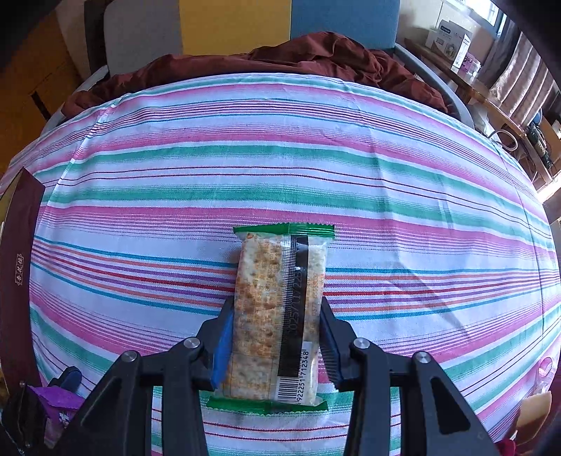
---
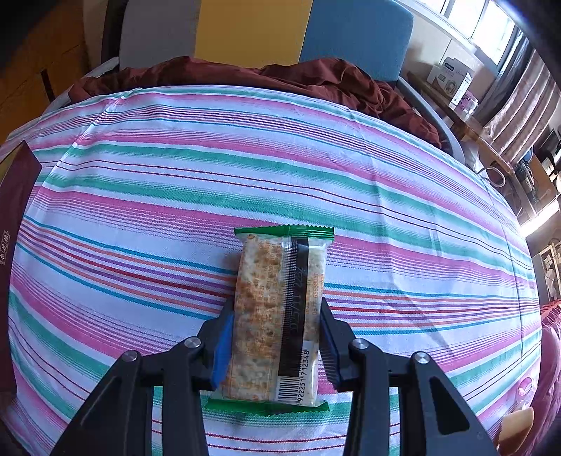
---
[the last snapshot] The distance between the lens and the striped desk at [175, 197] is 14.5 cm.
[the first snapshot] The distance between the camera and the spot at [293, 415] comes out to 9.6 cm.
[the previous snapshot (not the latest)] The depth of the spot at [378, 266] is 13.3 cm.
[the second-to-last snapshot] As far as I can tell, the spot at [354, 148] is 17.0 cm from the camera.
